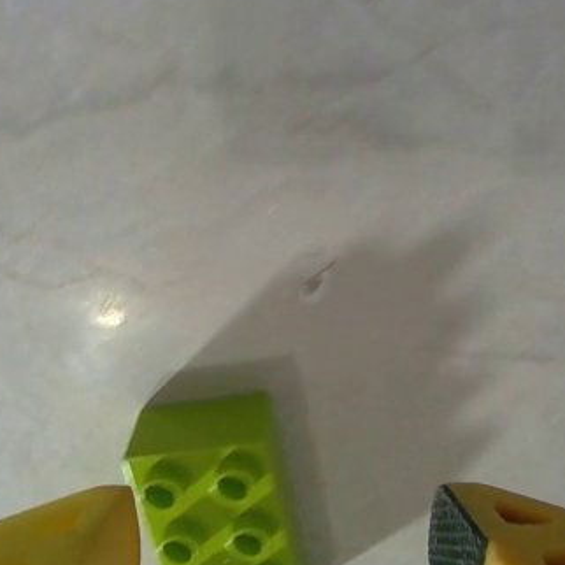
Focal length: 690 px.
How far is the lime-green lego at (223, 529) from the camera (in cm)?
15.2
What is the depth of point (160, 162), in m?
0.142
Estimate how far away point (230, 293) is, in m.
0.153
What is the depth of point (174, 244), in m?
0.149
